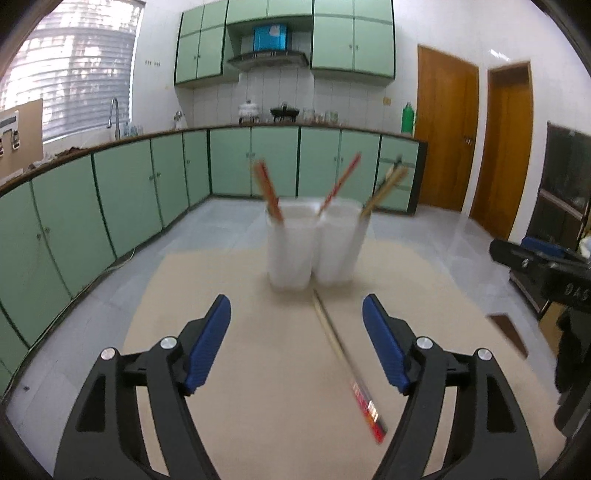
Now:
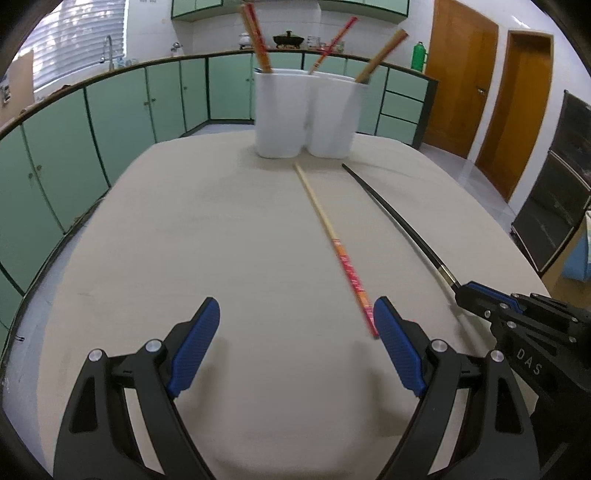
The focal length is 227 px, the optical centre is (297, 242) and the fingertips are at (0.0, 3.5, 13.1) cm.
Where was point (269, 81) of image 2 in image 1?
[281, 232]
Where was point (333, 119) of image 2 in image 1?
[339, 254]
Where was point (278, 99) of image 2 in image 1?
[289, 246]
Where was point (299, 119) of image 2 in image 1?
[308, 258]
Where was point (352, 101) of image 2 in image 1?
[355, 238]
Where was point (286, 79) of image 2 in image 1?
[297, 231]
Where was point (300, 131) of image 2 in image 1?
[310, 266]
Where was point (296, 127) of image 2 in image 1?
[305, 265]
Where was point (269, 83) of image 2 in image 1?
[281, 233]
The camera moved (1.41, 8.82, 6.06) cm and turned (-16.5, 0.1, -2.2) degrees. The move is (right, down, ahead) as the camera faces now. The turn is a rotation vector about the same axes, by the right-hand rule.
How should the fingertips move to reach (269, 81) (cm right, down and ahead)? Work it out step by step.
Same point in image 1: (281, 232)
Lens distortion: too large to triangulate
Depth ≈ 21.2 cm
Right of the camera ≈ -3.3 cm
Down from the camera ≈ -18.5 cm
From the fingertips = (right, down, depth) - fingertips = (-3.3, -18.5, 21.2) - (0.0, 3.5, 13.1) = (-3.3, -22.0, 8.1) cm
Would closing now pinch that exact spot? no
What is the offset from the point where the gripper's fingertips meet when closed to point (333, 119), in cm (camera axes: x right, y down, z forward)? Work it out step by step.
Same point in image 1: (339, 254)
Lens distortion: too large to triangulate
Depth ≈ 26.9 cm
Right of the camera ≈ 4.8 cm
Down from the camera ≈ -16.4 cm
From the fingertips = (right, down, depth) - fingertips = (4.8, -16.4, 26.9) - (0.0, 3.5, 13.1) = (4.8, -19.9, 13.8) cm
Would closing now pinch that exact spot? no
